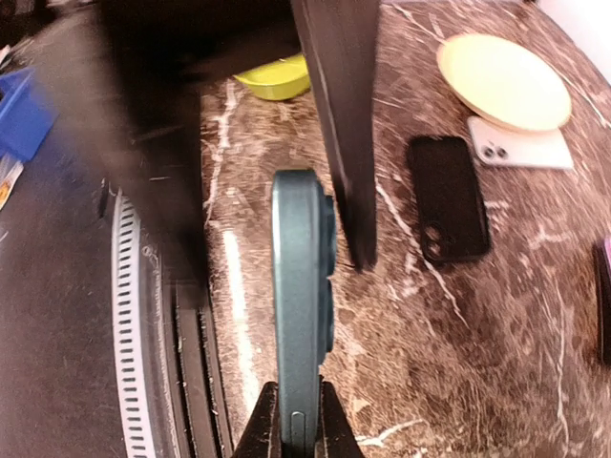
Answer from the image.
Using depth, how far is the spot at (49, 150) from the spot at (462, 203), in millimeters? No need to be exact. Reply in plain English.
Taking depth into account, the spot at (49, 150) and the spot at (462, 203) are 645 mm apart.
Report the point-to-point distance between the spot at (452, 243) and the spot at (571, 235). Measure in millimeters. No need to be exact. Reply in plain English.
The estimated distance from the spot at (571, 235) to the spot at (452, 243) is 160 mm.
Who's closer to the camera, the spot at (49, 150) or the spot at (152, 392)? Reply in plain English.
Of the spot at (49, 150) and the spot at (152, 392), the shallower in depth is the spot at (152, 392).
